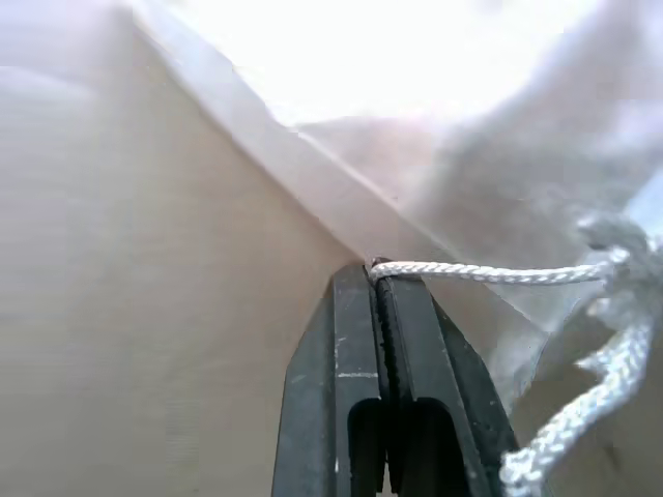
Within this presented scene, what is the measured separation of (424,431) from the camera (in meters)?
0.058

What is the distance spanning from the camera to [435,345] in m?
0.065

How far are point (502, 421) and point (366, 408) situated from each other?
20mm

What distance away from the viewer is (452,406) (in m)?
0.056

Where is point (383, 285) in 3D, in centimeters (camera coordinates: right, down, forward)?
(1.0, 0.7, 7.7)

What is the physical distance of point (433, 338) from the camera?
0.217 ft

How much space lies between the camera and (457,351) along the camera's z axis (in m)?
0.067

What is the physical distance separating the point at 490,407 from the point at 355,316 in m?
0.025

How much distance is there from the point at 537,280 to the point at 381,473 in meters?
0.044

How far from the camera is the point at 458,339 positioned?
6.9cm

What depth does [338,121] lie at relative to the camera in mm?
94

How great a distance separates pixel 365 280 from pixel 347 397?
0.089ft

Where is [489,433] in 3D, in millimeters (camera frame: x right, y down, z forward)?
(22, 25, 56)

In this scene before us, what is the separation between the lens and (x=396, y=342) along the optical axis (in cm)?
6.6

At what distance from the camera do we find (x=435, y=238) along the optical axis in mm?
90

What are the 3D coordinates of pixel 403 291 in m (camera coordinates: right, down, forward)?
(0.013, 0.008, 0.075)
